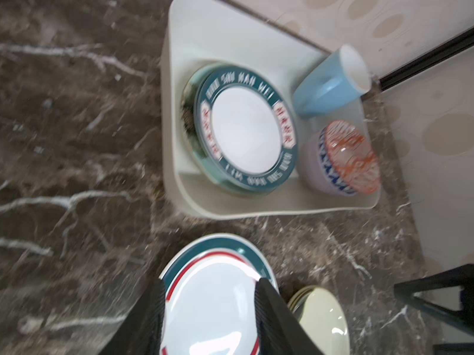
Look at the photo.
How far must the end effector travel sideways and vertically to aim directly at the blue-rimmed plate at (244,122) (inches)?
right 2.2 inches, then up 0.8 inches
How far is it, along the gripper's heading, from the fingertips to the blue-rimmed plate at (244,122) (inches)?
9.8 inches
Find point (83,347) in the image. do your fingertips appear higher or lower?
higher
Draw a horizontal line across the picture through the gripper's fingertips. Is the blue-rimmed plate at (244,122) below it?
no
